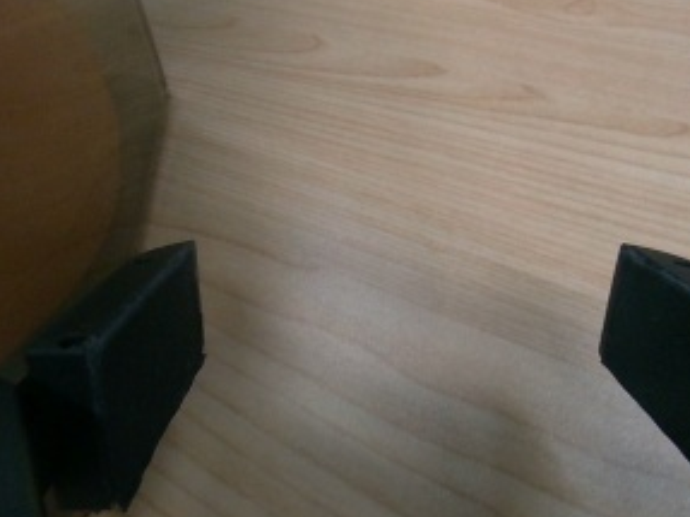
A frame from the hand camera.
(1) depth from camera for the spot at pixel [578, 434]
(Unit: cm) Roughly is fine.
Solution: roughly 12 centimetres
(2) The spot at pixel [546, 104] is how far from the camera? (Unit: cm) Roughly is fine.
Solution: roughly 18 centimetres
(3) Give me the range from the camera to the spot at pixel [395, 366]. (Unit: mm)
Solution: roughly 129 millimetres
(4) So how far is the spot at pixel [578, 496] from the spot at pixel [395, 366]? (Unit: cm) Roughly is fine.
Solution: roughly 5 centimetres
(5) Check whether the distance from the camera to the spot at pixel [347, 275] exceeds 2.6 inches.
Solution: yep
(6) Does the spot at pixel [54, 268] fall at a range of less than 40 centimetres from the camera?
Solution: yep
